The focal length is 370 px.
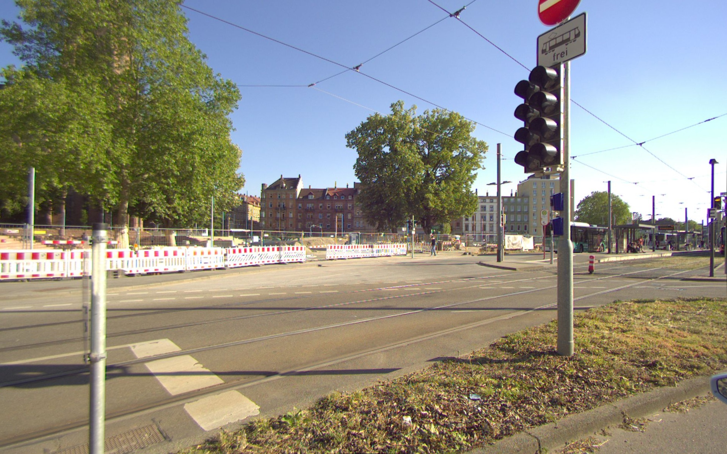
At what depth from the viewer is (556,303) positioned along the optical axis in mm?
8438

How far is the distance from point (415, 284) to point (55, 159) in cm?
2682

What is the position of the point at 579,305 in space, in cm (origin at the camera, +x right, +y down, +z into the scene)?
(465, 159, 814)

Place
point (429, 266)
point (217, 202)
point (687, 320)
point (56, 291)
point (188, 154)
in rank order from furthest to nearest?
point (217, 202) → point (188, 154) → point (429, 266) → point (56, 291) → point (687, 320)

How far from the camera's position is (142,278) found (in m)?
12.7

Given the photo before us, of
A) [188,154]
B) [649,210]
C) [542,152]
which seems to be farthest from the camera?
[649,210]

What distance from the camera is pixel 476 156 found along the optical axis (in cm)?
5660

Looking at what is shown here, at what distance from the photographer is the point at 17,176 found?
75.1ft

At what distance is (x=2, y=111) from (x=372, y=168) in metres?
38.2

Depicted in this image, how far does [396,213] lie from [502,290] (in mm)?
42139

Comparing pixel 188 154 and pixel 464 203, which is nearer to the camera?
pixel 188 154

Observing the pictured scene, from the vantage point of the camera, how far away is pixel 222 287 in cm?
1105

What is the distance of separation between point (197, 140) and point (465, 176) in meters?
39.4

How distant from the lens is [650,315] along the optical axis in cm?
636

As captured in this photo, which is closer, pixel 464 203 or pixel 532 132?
pixel 532 132

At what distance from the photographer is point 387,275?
13.9 meters

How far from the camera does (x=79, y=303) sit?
8.23 m

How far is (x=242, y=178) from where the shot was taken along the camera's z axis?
138 feet

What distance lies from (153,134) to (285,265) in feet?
50.4

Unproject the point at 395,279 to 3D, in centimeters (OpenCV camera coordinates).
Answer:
(103, 163, 1287)

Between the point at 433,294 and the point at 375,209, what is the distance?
44.2 m

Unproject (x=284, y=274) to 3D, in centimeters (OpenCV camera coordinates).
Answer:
(-330, 173, 1513)

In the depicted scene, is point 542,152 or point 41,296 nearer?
point 542,152
